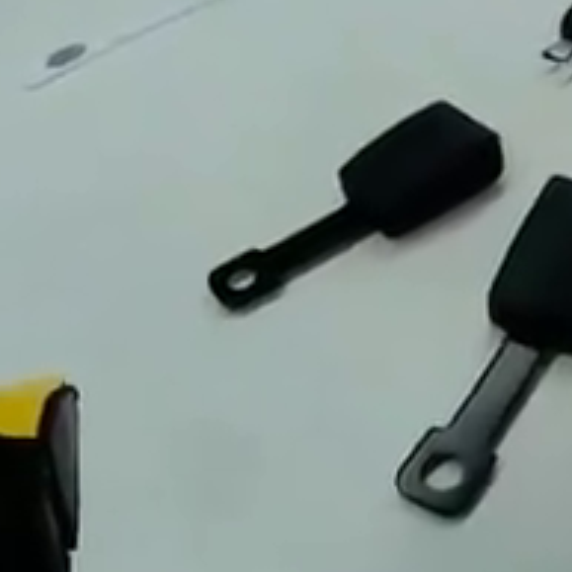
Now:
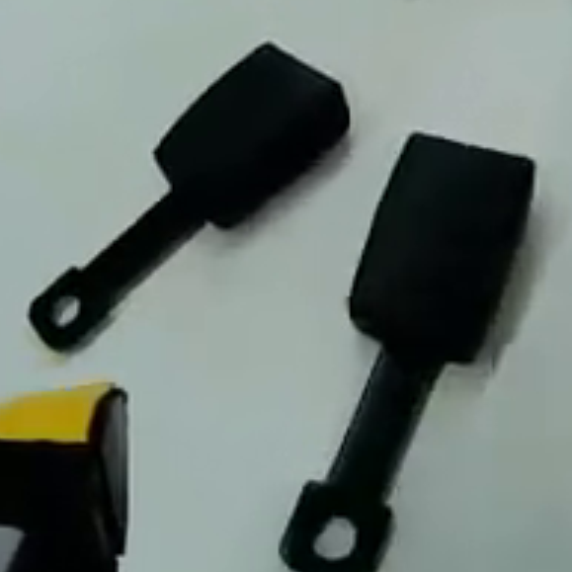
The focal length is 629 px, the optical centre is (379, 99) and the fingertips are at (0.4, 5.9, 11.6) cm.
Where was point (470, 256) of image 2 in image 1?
out of view
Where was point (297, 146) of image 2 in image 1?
[459, 181]
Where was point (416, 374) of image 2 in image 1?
[533, 359]
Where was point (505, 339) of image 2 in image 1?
out of view
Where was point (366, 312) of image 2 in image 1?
[499, 306]
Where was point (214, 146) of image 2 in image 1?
[390, 173]
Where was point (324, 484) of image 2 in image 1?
[443, 432]
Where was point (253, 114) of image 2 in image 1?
[425, 152]
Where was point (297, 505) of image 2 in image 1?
[417, 445]
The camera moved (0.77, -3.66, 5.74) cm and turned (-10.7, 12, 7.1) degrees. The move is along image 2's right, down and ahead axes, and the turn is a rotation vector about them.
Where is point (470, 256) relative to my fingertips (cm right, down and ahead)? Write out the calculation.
Same point in image 1: out of view, so can't triangulate
Depth ≈ 19.3 cm
Right of the camera = (x − centre x) × depth / focal length = (470 − 379) × 19.3 / 629 = 2.8 cm
Down from the camera = (y − centre y) × depth / focal length = (256 − 99) × 19.3 / 629 = 4.8 cm
From the fingertips = (right, down, depth) − fingertips = (2.8, 4.8, 19.3) − (0.4, 5.9, 11.6) = (2.4, -1.1, 7.7) cm
If I closed now, would that point be between the fingertips? no
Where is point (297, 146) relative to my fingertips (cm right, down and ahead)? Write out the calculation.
Same point in image 1: (459, 181)
Lens distortion: small
With the camera's turn undone = (459, 181) rotated by (10.7, -12, -7.1) degrees = (329, 61)
Shift in y = 61 − 146 = -85 px
Pixels from centre = 61 − 99 = -38 px
Depth = (focal length × move down − pixels from centre × move ahead) / shift = (629 × (-3.66) − (-38) × 5.74) / (-85) = (-2302.14 − (-218.12)) / (-85) = -2084.02 / (-85) = 24.5 cm
Right of the camera = (x − centre x) × depth / focal length = (297 − 379) × 24.5 / 629 = -3.2 cm
Down from the camera = (y − centre y) × depth / focal length = (146 − 99) × 24.5 / 629 = 1.8 cm
From the fingertips = (right, down, depth) − fingertips = (-3.2, 1.8, 24.5) − (0.4, 5.9, 11.6) = (-3.6, -4.1, 12.9) cm
If I closed now, would that point be between the fingertips? no
